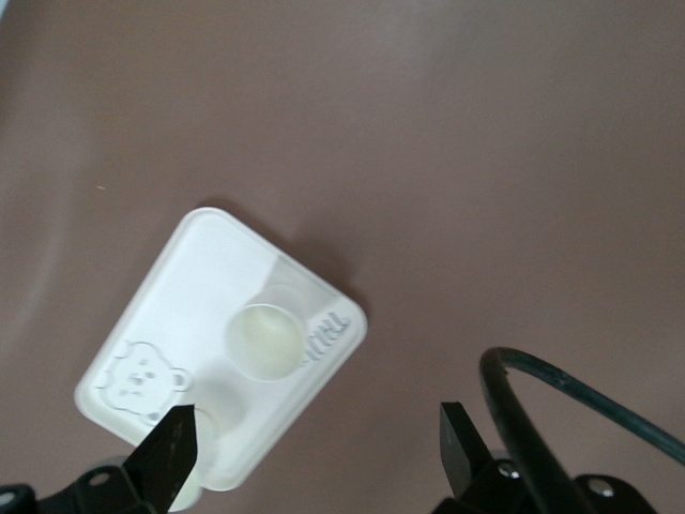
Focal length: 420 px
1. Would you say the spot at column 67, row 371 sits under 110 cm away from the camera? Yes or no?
Yes
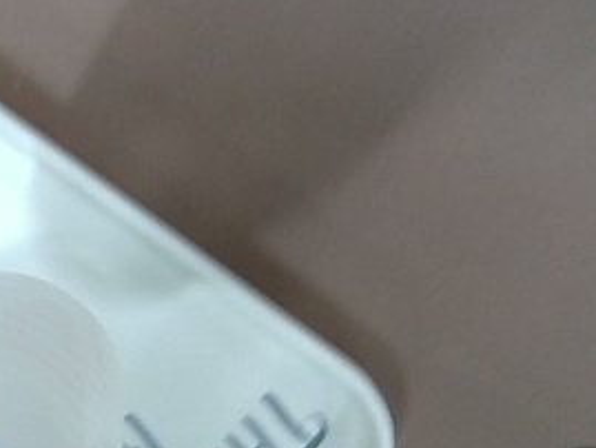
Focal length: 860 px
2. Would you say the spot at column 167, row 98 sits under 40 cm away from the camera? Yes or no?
Yes
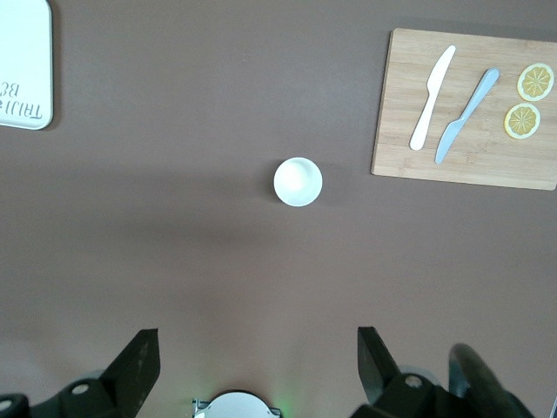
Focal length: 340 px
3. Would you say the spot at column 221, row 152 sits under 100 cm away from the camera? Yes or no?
Yes
